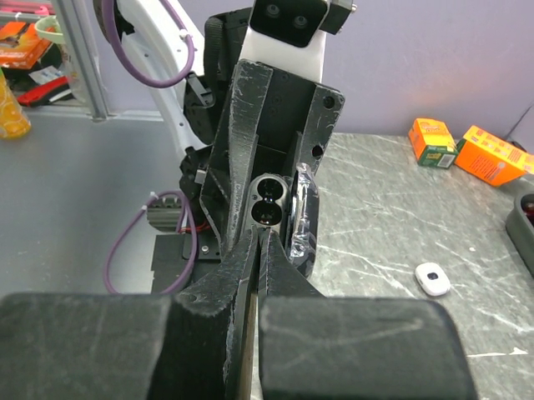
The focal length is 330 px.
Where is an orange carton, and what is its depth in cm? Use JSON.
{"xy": [488, 157], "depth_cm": 69.5}
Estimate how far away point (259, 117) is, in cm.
20.0
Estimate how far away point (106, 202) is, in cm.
56.9
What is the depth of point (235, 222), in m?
0.18
